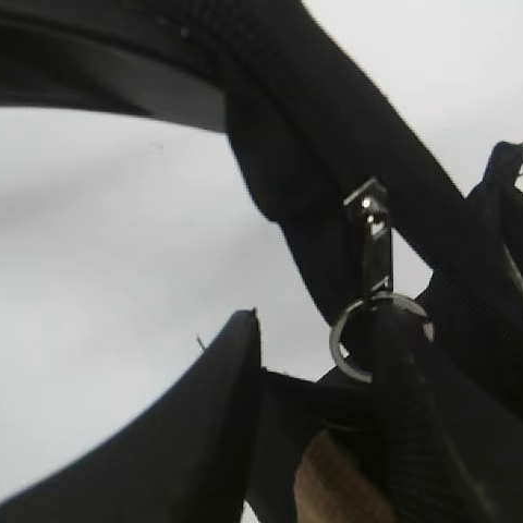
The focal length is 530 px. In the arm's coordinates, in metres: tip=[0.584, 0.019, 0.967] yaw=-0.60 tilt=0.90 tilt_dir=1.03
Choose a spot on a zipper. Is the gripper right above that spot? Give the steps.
Zipper: pixel (377, 245)
Going straight down, the gripper lands at: (337, 451)
Gap right in the picture ≈ 0.013 m
Gap up in the picture ≈ 0.015 m
Picture right, in the arm's axes = (cos(yaw), sin(yaw)) = (cos(-0.60), sin(-0.60)) = (0.825, -0.565)
Picture up, in the arm's axes = (-sin(yaw), cos(yaw)) = (0.565, 0.825)
Move = gap right × picture right + gap up × picture up = 0.013 × (0.825, -0.565) + 0.015 × (0.565, 0.825) = (0.019, 0.005) m
Target = tip + move = (0.584, 0.019) + (0.019, 0.005) = (0.603, 0.024) m
Distance to move = √(0.019² + 0.005²) = 0.01965 m
Lined up (within 0.02 m)? 0.01965 < 0.02, so yes
